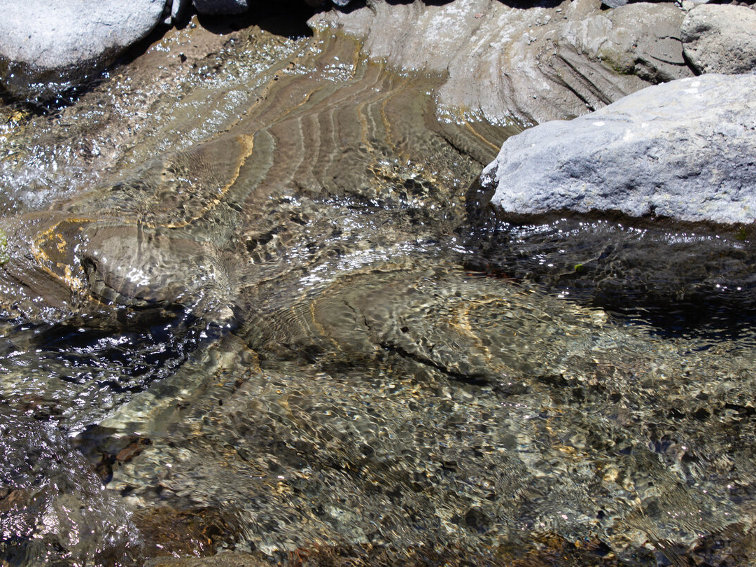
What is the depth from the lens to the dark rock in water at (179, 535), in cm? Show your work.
Opposite edges: (139, 532), (239, 530)
Physical size across the line of sight ≈ 33.8 cm
Size in pixels = sqrt((239 - 139)^2 + (532 - 530)^2) = 100 px
Focal length ≈ 590 px
Depth = focal length * physical size / size in pixels = 590 * 33.8 / 100 = 199.4 cm
